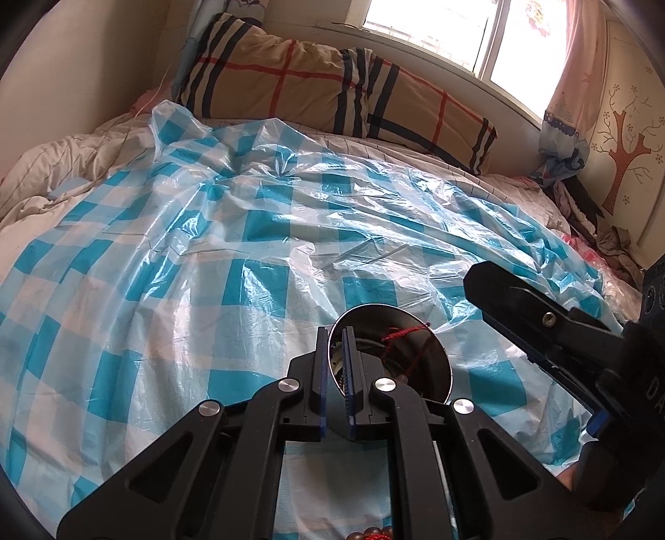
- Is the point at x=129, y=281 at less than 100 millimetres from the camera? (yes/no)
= No
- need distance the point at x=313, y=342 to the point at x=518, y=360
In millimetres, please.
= 210
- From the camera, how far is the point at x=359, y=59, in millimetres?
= 652
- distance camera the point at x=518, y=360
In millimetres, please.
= 199
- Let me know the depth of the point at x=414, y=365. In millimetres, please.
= 192
